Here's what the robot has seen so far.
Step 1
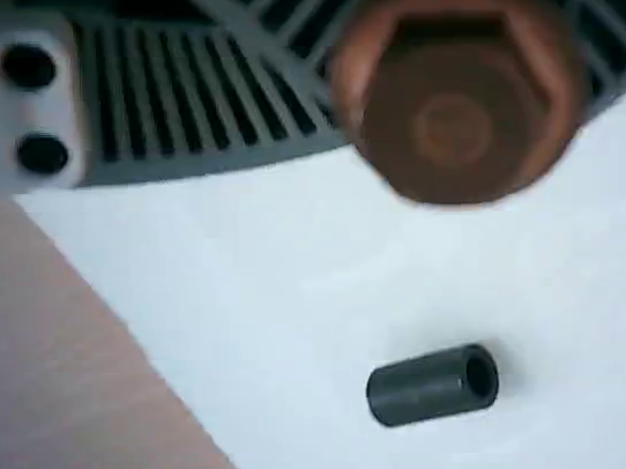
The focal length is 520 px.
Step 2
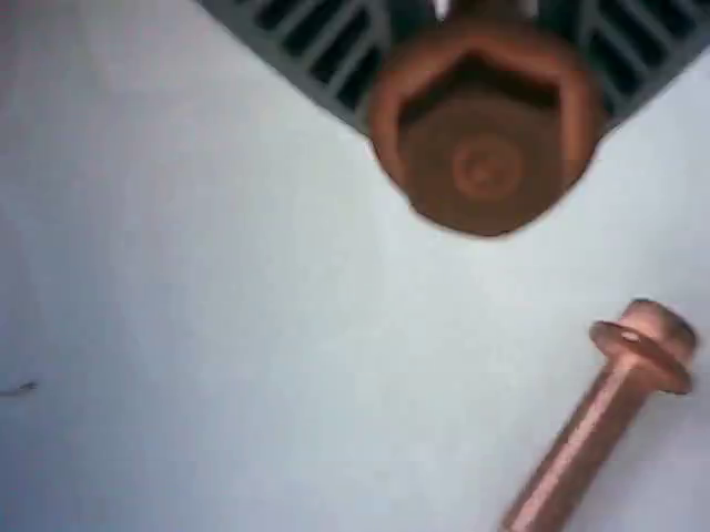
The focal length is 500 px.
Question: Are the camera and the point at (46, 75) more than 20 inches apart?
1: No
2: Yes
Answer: 1

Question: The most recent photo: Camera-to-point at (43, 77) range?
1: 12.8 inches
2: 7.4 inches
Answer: 2

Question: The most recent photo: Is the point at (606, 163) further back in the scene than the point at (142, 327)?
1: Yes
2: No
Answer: 2

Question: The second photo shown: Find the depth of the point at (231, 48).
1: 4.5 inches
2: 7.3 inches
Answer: 2

